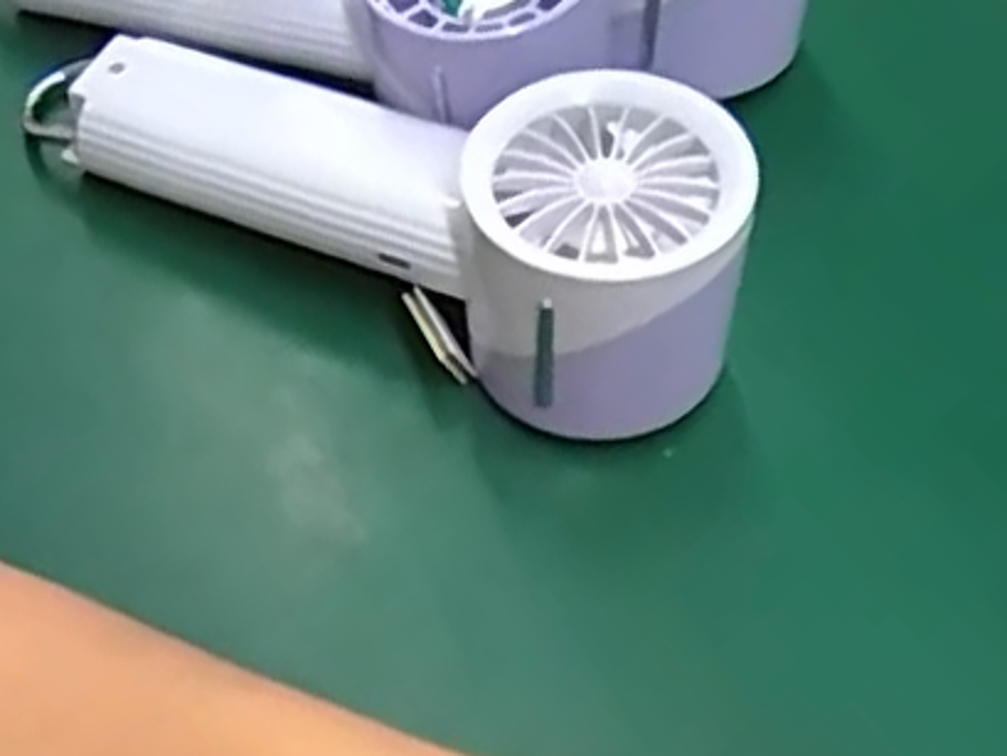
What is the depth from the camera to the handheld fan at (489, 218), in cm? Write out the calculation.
Edge pixels: (21, 125), (759, 177)
Real span across the view ≈ 18.2 cm
Apparent span = √((759 - 21)² + (177 - 125)²) = 740 px
Focal length ≈ 1410 px
Depth = focal length × real span / apparent span = 1410 × 18.2 / 740 = 34.7 cm
